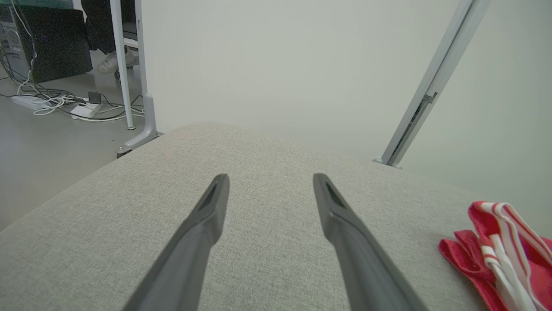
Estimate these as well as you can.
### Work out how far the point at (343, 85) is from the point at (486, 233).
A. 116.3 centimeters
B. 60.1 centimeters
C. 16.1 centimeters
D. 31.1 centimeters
B

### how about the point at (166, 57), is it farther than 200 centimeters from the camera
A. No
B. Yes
A

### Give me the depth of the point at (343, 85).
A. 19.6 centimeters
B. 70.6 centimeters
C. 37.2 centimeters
B

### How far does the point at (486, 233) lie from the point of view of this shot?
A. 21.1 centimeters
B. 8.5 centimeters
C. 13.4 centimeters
A

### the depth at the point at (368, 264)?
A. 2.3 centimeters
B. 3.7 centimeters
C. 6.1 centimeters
C

